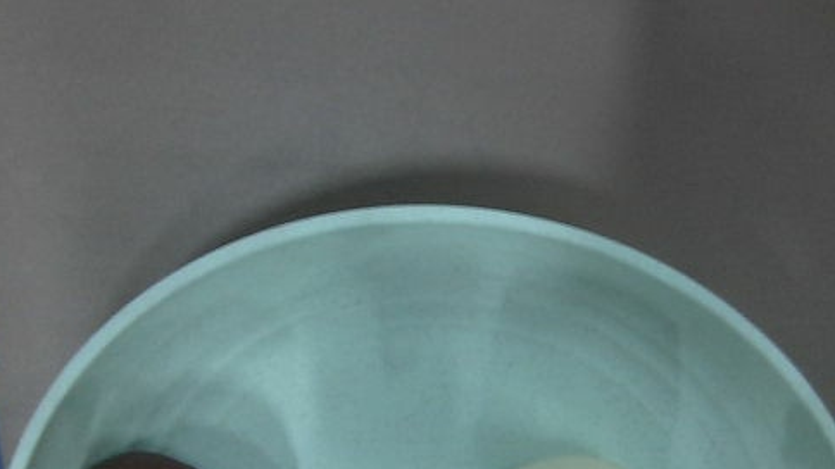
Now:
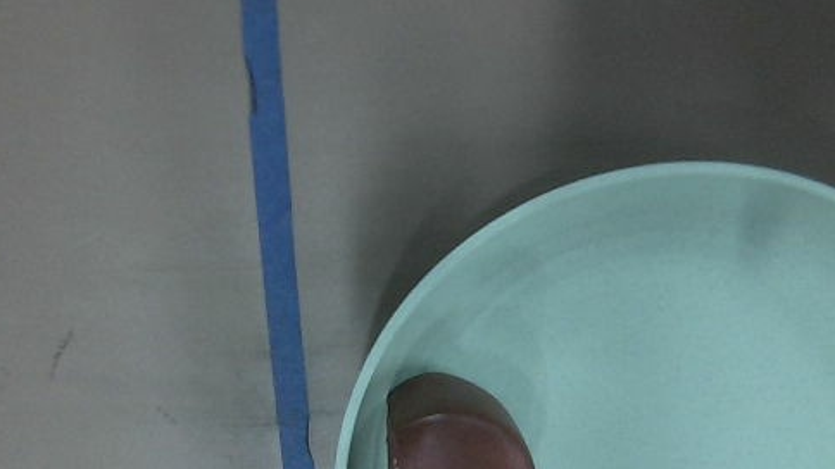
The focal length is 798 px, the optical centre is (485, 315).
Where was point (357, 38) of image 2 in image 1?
[46, 16]
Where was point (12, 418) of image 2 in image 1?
out of view
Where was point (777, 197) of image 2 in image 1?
[575, 258]
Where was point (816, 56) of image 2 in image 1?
[652, 72]
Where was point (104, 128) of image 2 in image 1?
out of view
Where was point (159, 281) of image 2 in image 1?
out of view
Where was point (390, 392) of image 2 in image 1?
out of view
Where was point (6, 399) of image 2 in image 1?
out of view
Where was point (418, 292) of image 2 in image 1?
[88, 355]
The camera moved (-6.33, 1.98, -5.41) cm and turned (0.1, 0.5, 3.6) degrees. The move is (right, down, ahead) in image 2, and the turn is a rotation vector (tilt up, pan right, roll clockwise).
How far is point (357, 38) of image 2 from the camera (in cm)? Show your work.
In image 1: (46, 16)
Lens distortion: small
Without the rotation = (46, 16) rotated by (-0.1, -0.5, -3.6) degrees = (19, 45)
Parallax in x = 19 − 357 = -338 px
Pixels from centre = 19 − 485 = -466 px
Depth = (focal length × move right − pixels from centre × move ahead) ÷ parallax = (798 × (-6.33) − (-466) × (-5.41)) ÷ (-338) = (-5051.34 − 2521.06) ÷ (-338) = -7572.4 ÷ (-338) = 22.4 cm
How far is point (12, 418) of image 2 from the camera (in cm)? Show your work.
In image 1: out of view, so can't triangulate
Depth ≈ 25.0 cm
